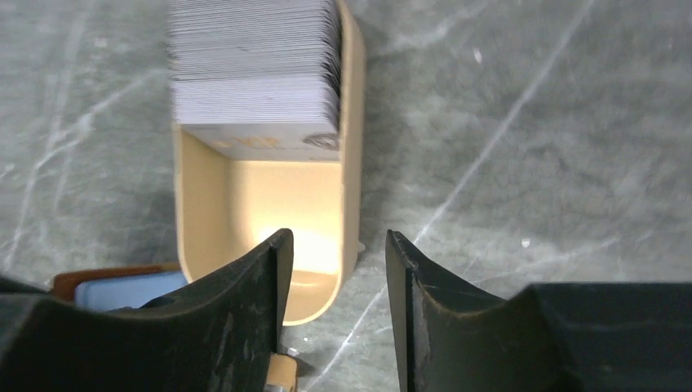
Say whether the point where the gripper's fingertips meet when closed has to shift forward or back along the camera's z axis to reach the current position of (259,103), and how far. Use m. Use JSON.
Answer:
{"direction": "forward", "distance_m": 0.023}

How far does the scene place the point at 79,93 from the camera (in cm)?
26.9

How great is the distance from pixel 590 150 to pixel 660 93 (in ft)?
0.133

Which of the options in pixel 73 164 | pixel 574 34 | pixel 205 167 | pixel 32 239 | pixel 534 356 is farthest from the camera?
pixel 32 239

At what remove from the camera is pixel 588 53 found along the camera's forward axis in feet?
0.595

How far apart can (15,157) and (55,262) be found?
3.72 inches

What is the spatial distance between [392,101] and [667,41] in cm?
13.8

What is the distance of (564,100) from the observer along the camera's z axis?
0.614 ft

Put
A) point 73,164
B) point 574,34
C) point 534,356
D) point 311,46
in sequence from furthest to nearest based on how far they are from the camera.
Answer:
point 73,164 > point 574,34 > point 311,46 > point 534,356

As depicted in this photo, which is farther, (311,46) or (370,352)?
(370,352)

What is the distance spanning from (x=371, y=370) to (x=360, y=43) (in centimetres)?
20.6

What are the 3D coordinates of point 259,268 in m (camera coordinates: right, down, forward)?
(-0.027, 0.021, 0.103)

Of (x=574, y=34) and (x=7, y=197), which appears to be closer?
(x=574, y=34)

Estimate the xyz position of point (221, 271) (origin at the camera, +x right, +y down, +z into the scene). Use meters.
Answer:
(-0.037, 0.022, 0.100)

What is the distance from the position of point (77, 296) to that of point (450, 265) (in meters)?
0.221

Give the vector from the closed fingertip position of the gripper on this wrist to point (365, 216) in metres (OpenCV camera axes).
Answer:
(0.014, -0.004, 0.075)

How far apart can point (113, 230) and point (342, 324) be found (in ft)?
0.647

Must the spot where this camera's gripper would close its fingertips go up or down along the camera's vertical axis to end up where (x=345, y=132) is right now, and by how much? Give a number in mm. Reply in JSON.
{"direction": "up", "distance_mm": 49}

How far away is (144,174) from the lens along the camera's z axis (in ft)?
0.866

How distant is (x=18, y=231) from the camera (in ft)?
1.007

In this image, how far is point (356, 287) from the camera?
0.233 meters

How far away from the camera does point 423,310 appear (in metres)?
0.072

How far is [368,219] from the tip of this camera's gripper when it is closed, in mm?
77

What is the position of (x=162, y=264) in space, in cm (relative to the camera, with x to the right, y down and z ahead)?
(-13.2, 4.9, 24.5)

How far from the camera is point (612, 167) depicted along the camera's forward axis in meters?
0.186

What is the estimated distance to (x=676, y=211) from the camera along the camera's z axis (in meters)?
0.181
